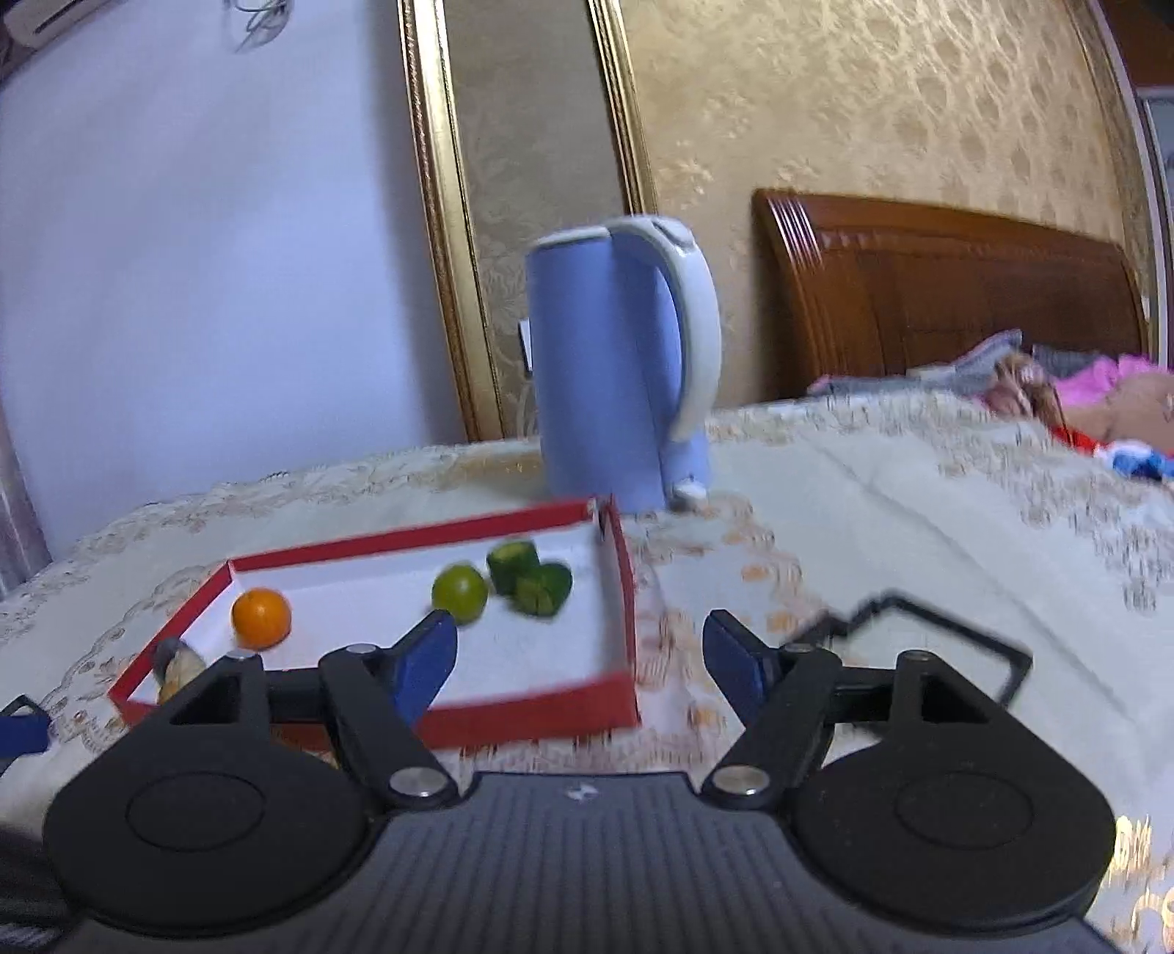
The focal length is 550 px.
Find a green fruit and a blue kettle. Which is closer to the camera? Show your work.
Green fruit: at (458, 591), depth ≈ 31.5 cm
Blue kettle: at (625, 323), depth ≈ 39.9 cm
Comparison: 31.5 < 39.9
Closer to the camera: green fruit
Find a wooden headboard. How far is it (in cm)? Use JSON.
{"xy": [886, 286], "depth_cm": 97.9}
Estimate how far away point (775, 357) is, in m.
1.08
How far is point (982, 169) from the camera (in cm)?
102.8
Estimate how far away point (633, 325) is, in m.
0.40
